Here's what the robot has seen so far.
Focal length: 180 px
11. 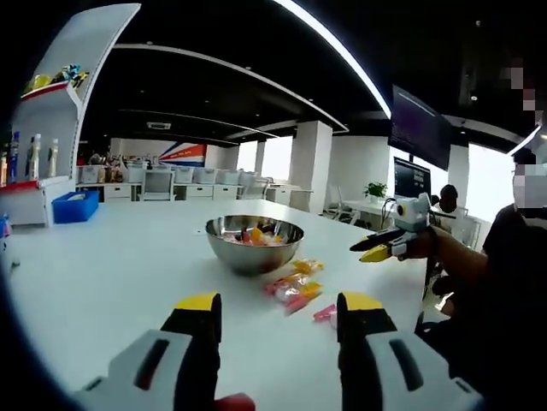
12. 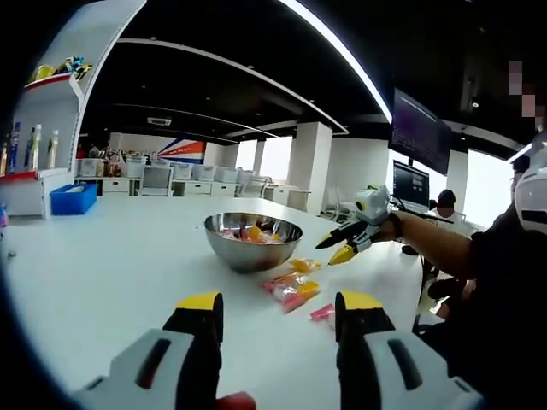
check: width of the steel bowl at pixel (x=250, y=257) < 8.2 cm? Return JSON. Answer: {"value": false}
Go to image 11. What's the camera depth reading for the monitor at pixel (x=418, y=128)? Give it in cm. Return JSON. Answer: {"value_cm": 70.9}
